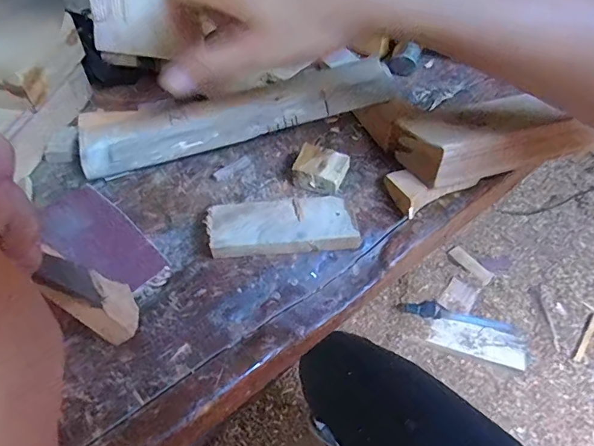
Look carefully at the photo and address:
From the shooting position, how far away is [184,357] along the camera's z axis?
267 mm

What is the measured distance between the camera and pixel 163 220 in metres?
0.334

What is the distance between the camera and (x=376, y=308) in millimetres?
1276

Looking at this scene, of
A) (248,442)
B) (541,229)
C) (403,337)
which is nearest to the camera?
(248,442)

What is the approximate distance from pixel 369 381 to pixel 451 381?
2.334 ft

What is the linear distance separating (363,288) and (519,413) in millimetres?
1079

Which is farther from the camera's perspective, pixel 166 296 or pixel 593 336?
pixel 593 336

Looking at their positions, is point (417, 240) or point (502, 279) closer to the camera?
point (417, 240)

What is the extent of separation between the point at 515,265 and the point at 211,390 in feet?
4.555

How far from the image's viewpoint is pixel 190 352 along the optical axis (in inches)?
10.59

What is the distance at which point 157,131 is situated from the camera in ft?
1.162

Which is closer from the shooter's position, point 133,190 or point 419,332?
point 133,190

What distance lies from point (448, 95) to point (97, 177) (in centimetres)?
32.4

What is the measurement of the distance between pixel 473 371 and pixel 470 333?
3.99 inches

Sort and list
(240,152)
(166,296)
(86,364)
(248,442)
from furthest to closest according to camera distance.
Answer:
1. (248,442)
2. (240,152)
3. (166,296)
4. (86,364)

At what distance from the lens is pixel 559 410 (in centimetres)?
116.0

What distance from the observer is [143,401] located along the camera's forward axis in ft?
0.823

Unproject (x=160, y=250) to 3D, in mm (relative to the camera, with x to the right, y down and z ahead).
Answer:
(-97, 19, 322)

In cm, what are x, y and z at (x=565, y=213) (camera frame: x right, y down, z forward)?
(95.7, -3.6, 161.2)

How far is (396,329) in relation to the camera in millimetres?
1236

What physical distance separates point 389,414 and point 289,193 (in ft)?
1.167

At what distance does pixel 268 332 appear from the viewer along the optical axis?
281 mm

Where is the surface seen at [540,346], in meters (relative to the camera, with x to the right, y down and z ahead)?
(0.680, 0.345, 1.264)
